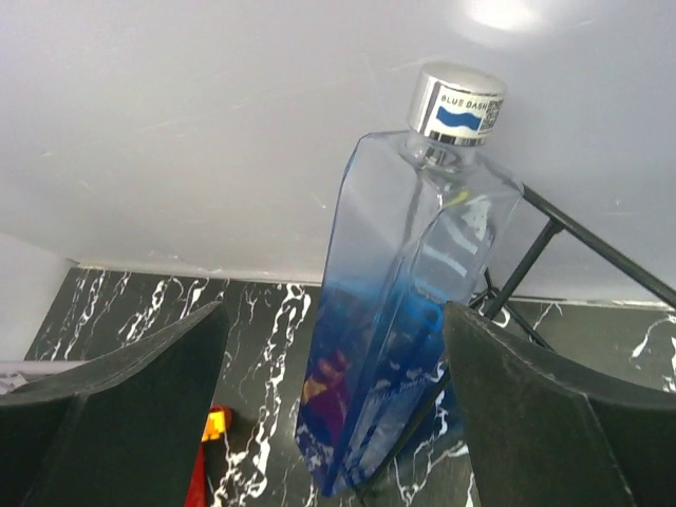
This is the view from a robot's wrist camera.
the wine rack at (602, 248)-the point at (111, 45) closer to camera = the wine rack at (602, 248)
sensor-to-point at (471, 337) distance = 12 cm
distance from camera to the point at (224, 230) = 43 cm
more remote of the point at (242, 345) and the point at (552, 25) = the point at (242, 345)
